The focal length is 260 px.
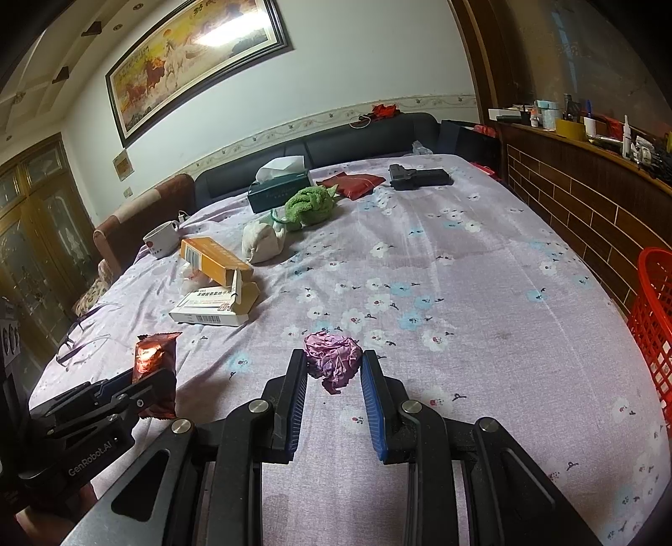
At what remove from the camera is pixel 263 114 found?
1.512 metres

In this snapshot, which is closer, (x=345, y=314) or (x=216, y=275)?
(x=345, y=314)

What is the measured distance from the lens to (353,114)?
143.7 centimetres

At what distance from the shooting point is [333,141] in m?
1.384

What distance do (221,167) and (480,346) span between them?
2.008m

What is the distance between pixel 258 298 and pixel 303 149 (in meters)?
1.478

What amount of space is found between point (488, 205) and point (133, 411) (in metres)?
0.460

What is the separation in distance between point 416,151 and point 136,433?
152.5cm

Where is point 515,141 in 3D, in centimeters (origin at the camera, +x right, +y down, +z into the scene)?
(77.9, -62.6, 74.2)

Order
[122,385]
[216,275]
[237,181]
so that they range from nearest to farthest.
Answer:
[122,385] → [216,275] → [237,181]

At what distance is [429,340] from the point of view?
17.8 cm

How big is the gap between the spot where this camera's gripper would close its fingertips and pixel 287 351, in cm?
8.6

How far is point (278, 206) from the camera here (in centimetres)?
54.9

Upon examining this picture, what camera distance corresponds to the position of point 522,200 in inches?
32.48

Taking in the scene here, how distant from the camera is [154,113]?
1475 mm

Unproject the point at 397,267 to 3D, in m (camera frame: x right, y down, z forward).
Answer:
(0.067, -0.023, 0.258)

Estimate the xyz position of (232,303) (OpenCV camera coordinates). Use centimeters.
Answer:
(-9.5, 1.2, 23.5)

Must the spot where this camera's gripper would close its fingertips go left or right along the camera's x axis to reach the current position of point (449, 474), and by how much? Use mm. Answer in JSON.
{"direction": "right", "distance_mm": 29}

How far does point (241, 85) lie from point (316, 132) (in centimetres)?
71.5

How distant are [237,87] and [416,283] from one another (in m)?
2.035

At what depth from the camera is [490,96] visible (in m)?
0.898

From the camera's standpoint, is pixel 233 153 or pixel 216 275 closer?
pixel 216 275

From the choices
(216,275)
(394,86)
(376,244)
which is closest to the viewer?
(216,275)

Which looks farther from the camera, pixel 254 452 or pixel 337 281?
pixel 337 281

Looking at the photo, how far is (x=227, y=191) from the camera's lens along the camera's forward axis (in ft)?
5.421

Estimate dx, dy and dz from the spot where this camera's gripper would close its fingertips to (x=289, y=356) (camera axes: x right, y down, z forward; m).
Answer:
(-0.035, 0.017, 0.072)

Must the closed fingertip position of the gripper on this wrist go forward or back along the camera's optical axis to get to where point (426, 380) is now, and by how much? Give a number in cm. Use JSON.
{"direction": "forward", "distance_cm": 2.4}
